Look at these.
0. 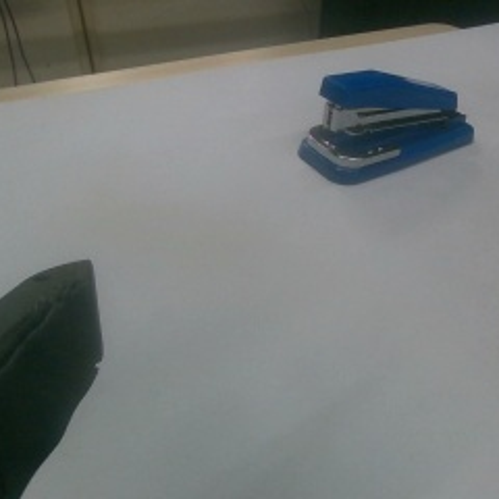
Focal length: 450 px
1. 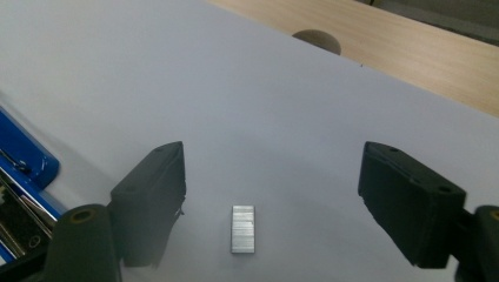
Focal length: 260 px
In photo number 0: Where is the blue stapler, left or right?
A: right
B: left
A: right
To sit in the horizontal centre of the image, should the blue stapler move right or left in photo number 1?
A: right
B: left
A: right
